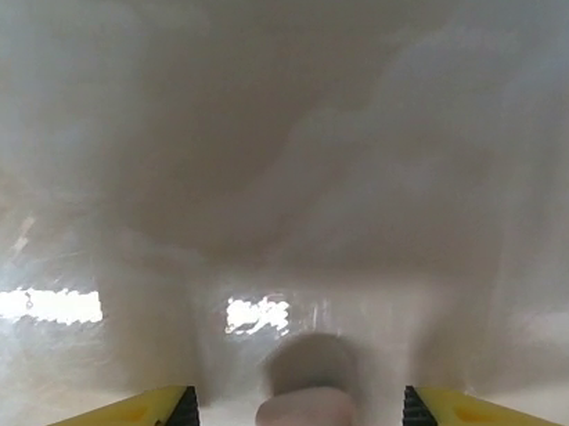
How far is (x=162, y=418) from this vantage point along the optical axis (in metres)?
0.08

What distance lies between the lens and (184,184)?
0.08 metres

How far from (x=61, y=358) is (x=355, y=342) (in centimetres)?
5.1

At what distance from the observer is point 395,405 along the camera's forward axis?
0.10m

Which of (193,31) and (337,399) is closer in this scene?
(193,31)

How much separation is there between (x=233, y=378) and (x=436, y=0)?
0.07 metres

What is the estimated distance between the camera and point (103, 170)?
0.08m

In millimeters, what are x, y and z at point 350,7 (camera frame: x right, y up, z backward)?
(9, 26, -69)

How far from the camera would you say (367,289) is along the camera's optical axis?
0.09m

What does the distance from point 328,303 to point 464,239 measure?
24 mm

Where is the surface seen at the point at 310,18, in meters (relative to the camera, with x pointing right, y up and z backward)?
(0.003, 0.025, -0.070)

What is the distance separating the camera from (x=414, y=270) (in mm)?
86

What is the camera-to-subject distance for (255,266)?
0.09 m

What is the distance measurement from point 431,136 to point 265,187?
2.5 cm

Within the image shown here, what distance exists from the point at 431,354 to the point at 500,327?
0.01m

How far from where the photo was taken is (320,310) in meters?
0.09

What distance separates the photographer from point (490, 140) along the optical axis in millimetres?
76

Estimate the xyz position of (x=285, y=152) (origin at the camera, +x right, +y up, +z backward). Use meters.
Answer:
(0.000, 0.009, -0.078)

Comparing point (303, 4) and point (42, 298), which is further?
point (42, 298)

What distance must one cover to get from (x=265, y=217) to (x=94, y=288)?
30 millimetres
